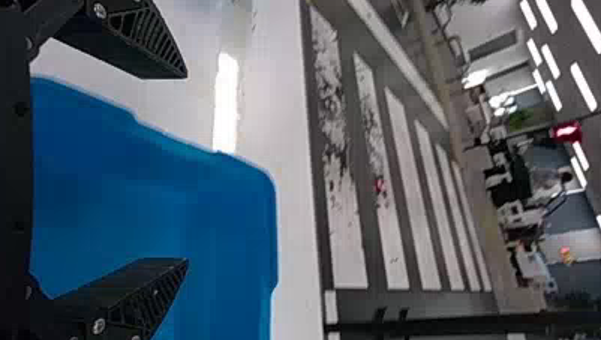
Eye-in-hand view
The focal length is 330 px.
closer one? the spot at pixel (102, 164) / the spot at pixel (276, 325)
the spot at pixel (102, 164)
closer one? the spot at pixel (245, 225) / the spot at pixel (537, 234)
the spot at pixel (245, 225)
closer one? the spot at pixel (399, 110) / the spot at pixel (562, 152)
the spot at pixel (399, 110)
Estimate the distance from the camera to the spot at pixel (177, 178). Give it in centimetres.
31.8 cm
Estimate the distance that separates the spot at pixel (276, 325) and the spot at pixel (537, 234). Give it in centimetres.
660.2 cm
